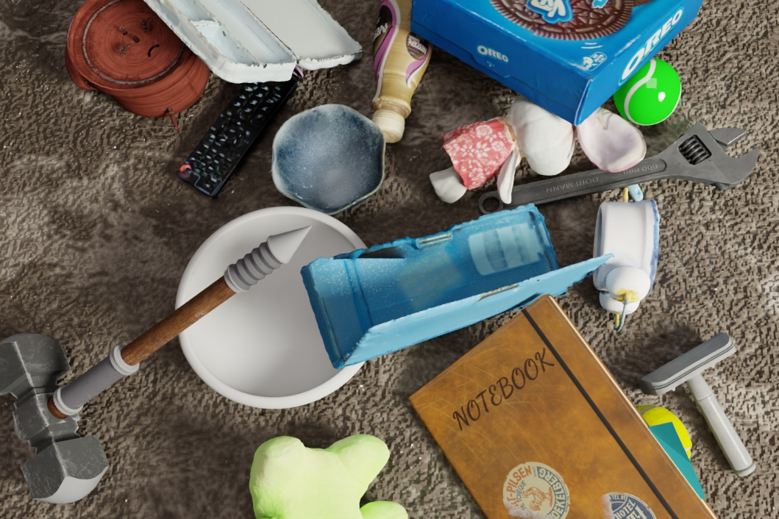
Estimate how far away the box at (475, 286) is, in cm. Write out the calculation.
Edge pixels: (324, 349), (611, 254)
Actual size ≈ 24.7 cm
Size in pixels = √((611 − 324)² + (349 − 254)²) = 302 px
Focal length ≈ 670 px
Depth = focal length × actual size ÷ size in pixels = 670 × 24.7 ÷ 302 = 54.8 cm
